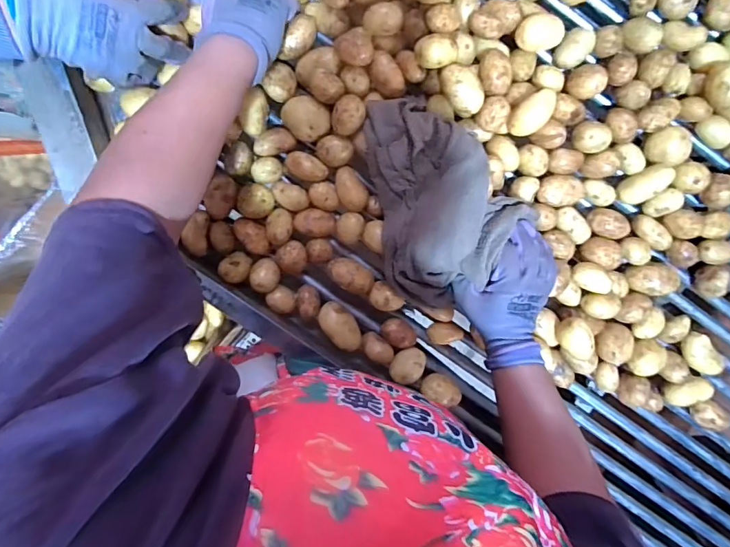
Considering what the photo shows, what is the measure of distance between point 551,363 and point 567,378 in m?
0.03

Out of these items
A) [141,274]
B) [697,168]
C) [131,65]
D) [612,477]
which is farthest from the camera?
[612,477]

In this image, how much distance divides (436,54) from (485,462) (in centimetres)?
37.4

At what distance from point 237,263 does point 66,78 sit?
0.27 metres

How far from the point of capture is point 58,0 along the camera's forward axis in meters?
0.39

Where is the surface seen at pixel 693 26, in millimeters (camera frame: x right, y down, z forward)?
(366, -277, 464)

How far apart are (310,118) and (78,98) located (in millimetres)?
256

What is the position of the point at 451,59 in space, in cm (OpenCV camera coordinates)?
(9.1, -22.7, 44.0)

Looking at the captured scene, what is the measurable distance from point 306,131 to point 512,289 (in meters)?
0.28

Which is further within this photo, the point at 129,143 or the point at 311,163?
the point at 311,163

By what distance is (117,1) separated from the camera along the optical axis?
40.5cm

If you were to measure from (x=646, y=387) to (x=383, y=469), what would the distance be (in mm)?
416

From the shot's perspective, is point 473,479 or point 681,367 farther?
point 681,367

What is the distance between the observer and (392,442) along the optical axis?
11.94 inches

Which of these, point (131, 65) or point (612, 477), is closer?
point (131, 65)

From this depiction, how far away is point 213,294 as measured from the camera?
0.50 meters

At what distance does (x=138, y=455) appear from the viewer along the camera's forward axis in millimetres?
217

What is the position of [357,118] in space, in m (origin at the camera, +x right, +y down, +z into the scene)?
(-0.009, -0.171, 0.464)

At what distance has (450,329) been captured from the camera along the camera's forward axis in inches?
21.70

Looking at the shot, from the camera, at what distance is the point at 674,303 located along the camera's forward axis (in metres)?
0.56

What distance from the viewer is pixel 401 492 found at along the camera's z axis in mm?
274

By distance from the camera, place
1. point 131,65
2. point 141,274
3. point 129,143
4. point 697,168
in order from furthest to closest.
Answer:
point 697,168 > point 131,65 > point 129,143 > point 141,274

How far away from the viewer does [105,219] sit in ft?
0.92
